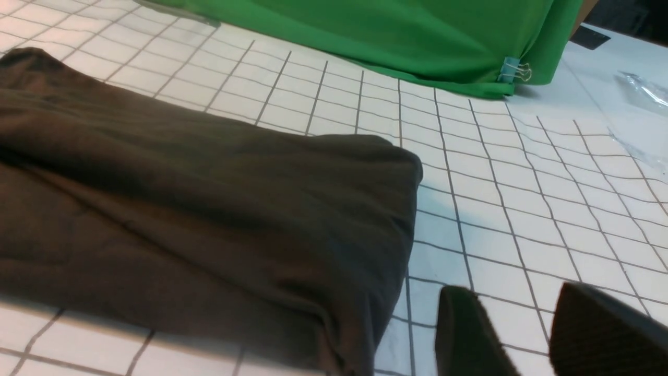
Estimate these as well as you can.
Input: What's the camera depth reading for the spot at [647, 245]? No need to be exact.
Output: 0.43m
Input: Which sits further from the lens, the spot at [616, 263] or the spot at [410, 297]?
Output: the spot at [616, 263]
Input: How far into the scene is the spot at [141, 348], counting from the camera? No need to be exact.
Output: 0.24m
